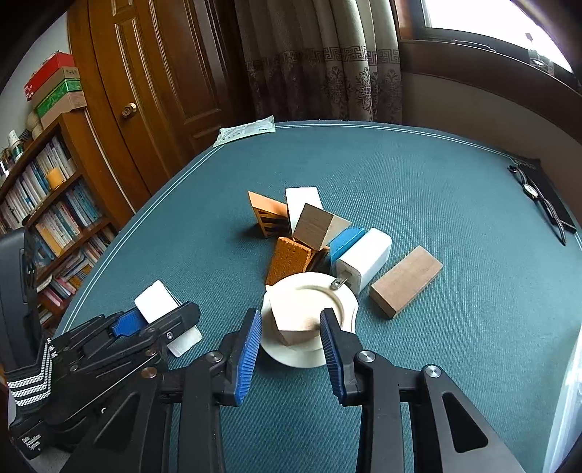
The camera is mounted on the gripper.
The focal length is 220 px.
1. How wide is the brown wooden triangular block at <318, 227> where the fingers would close on it in cm? Digits only.
3.1
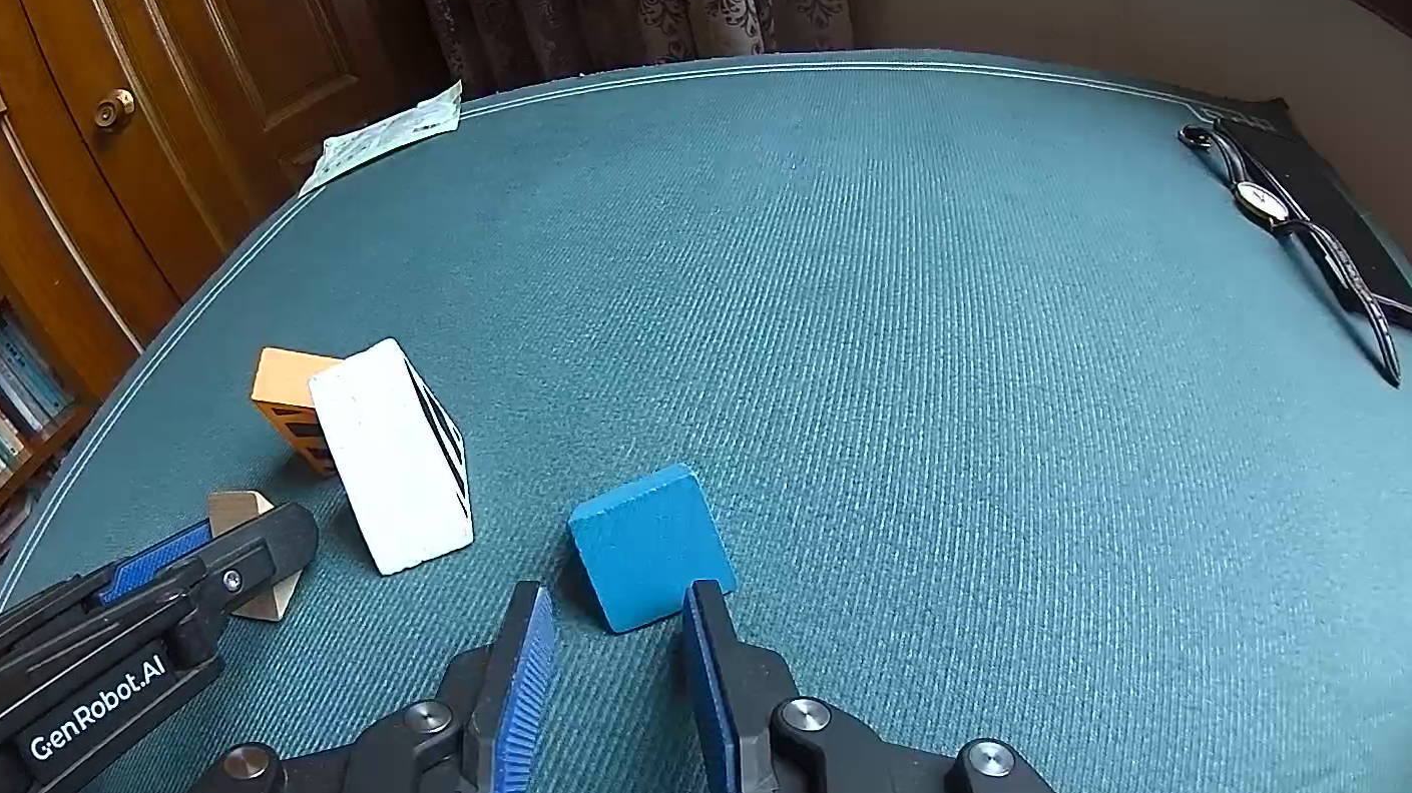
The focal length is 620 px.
2. How wide is the blue block at <648, 537> where the fingers would close on it in cm? Digits only.
2.9
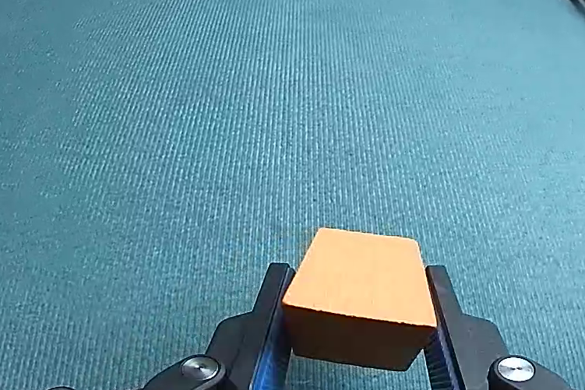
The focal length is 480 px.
3. How wide is the orange wooden block at <359, 304> where the fingers would close on it in cm? Digits only.
3.0
